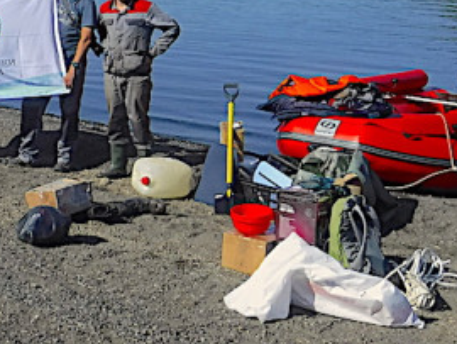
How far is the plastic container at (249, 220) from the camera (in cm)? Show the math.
Edge pixels: (229, 215), (275, 216)
Actual size ≈ 32.9 cm
Size in the image = √((275 - 229)² + (216 - 215)²) = 46 px
Focal length ≈ 1040 px
Distance = focal length · actual size / size in the image = 1040 · 32.9 / 46 = 743.8 cm
